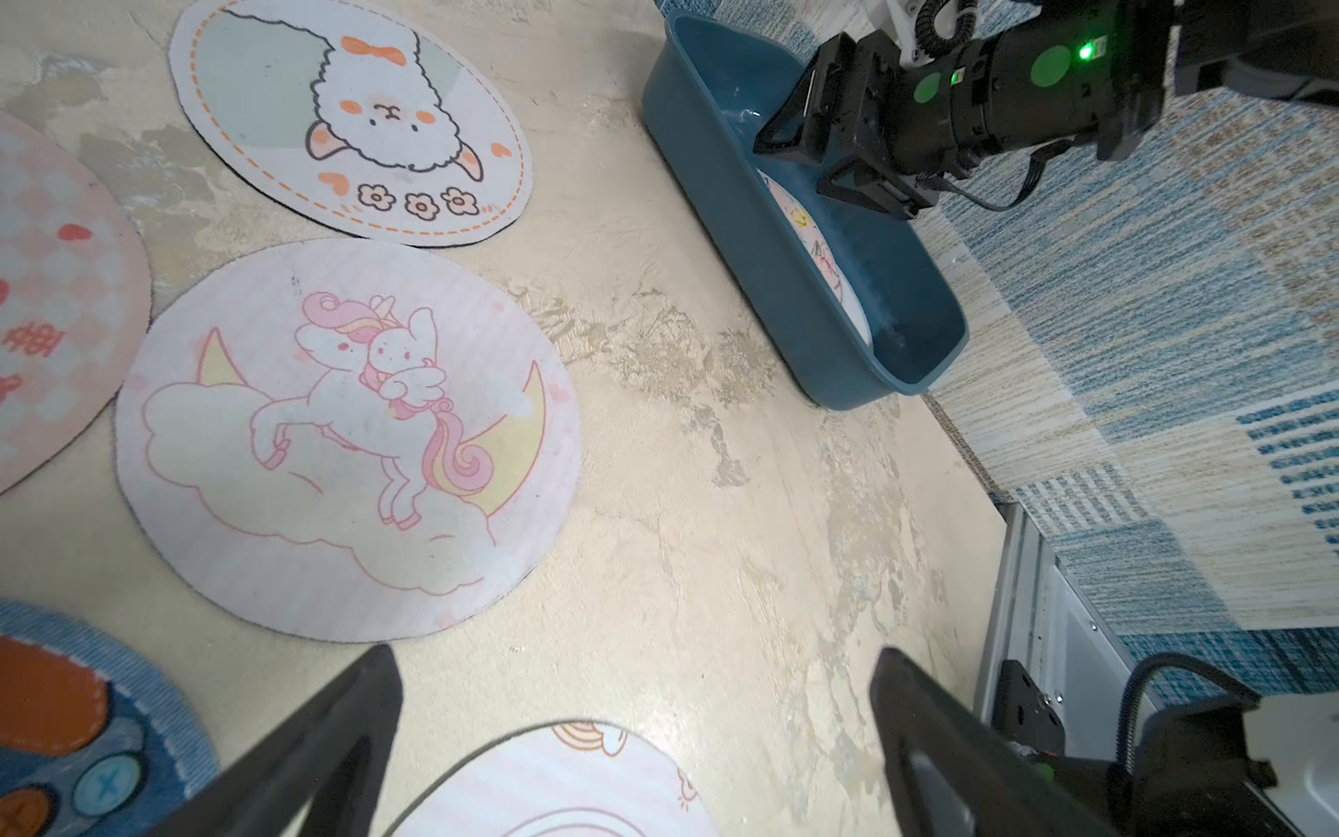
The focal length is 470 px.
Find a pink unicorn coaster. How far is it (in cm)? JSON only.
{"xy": [351, 420], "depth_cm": 19.9}
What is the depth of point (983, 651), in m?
0.386
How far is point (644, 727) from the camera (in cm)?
21.5
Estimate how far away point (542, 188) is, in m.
0.316
